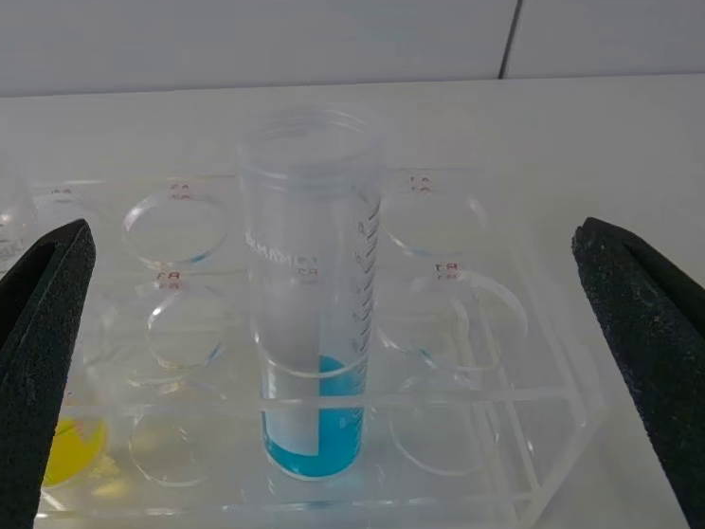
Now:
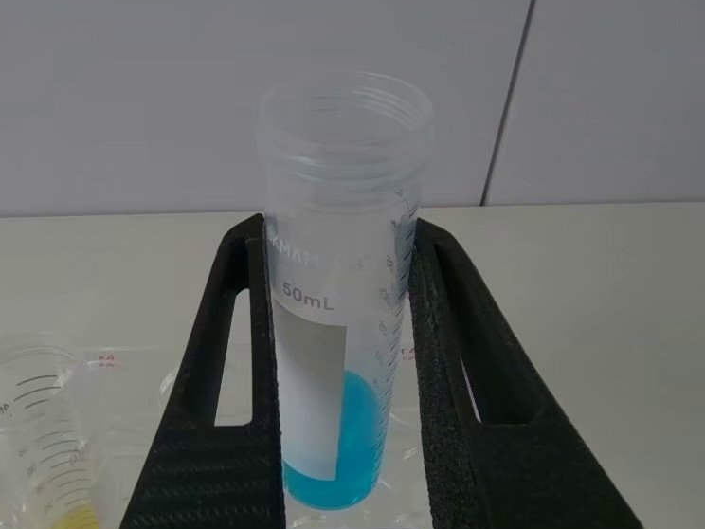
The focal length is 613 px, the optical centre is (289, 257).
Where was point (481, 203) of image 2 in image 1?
[500, 75]
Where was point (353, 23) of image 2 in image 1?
out of view
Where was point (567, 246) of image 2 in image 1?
[601, 117]
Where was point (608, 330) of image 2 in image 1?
[650, 200]
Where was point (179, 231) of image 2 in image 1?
[164, 108]
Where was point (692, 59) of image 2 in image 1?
out of view
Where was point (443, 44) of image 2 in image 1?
out of view
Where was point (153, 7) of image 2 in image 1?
out of view
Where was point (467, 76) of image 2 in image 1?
out of view
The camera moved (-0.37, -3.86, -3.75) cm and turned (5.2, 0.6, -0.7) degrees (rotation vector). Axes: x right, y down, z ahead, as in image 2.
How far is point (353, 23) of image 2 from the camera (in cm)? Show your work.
In image 1: out of view, so can't triangulate
Depth by eye ≈ 33.0 cm
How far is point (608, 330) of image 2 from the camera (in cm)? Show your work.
In image 1: (650, 200)
Lens distortion: small
Without the rotation = (650, 200) rotated by (-5.2, -0.6, 0.7) degrees = (640, 260)
Disparity in y = 260 - 330 = -70 px
Pixels from centre = 260 - 257 = 3 px
Depth = (focal length · move down - pixels from centre · move ahead) / disparity = (613 · (-3.86) - 3 · (-3.75)) / (-70) = (-2366.18 - (-11.25)) / (-70) = -2354.93 / (-70) = 33.6 cm
